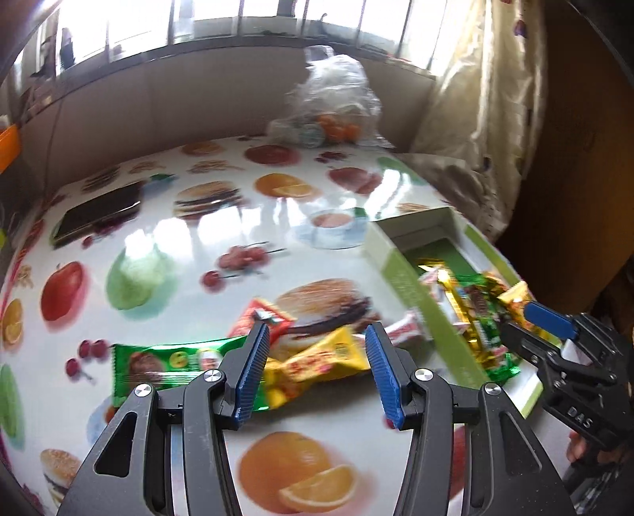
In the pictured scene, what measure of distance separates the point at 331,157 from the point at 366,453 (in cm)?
42.4

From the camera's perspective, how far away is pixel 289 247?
0.247 m

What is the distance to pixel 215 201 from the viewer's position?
28.1cm

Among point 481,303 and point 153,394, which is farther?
point 481,303

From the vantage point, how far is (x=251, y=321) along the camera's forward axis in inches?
6.86

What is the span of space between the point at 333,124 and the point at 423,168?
1.031 ft

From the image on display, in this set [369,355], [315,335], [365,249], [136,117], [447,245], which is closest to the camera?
[369,355]

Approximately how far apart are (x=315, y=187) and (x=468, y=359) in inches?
10.97

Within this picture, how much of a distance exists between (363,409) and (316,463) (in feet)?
0.176

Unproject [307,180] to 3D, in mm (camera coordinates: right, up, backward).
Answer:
(-11, 124, -338)

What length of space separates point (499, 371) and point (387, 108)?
2.166ft

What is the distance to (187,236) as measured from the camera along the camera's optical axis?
0.238 metres

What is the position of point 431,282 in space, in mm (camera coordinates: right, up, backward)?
(106, -14, -205)

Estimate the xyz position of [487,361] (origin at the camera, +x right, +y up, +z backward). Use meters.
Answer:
(0.150, -0.083, -0.161)

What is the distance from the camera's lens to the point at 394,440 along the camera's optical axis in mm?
140

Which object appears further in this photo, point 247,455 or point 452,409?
point 247,455

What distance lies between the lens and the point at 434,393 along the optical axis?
0.065 m

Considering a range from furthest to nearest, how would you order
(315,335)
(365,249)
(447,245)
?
(447,245) > (365,249) > (315,335)

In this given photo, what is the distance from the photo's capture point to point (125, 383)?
124 millimetres

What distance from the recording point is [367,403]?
158mm

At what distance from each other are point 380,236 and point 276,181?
0.582ft

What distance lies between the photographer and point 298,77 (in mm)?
411

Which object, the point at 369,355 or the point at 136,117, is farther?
the point at 136,117
